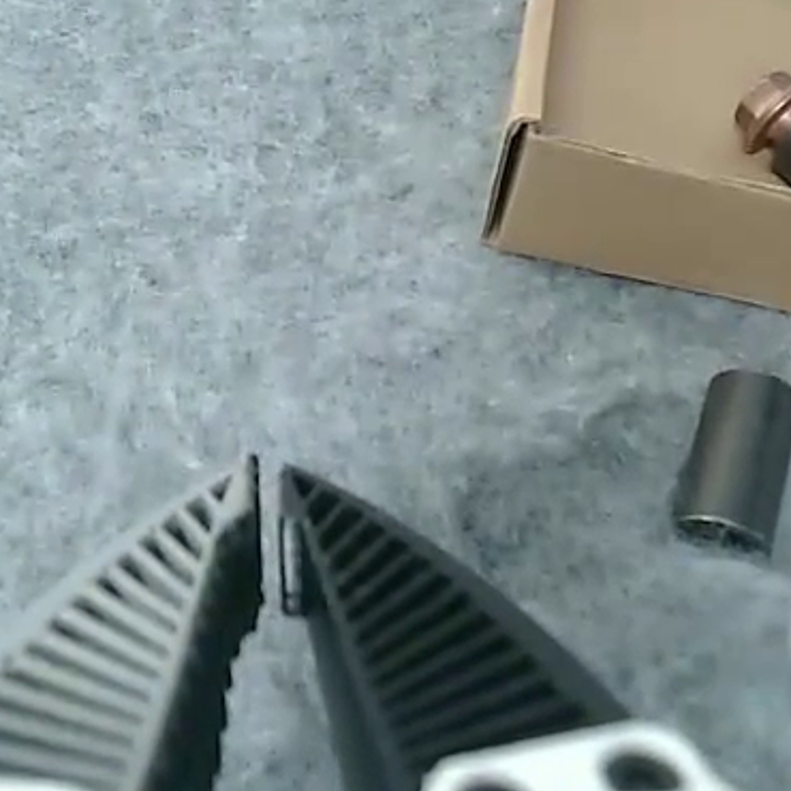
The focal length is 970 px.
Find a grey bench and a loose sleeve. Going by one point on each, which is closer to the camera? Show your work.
Grey bench: pixel (9, 135), depth ≈ 22.5 cm
Loose sleeve: pixel (734, 462), depth ≈ 17.5 cm
Depths: 17.5 < 22.5
Closer to the camera: loose sleeve
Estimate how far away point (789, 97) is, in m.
0.21
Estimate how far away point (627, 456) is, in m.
0.19
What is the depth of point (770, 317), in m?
0.20
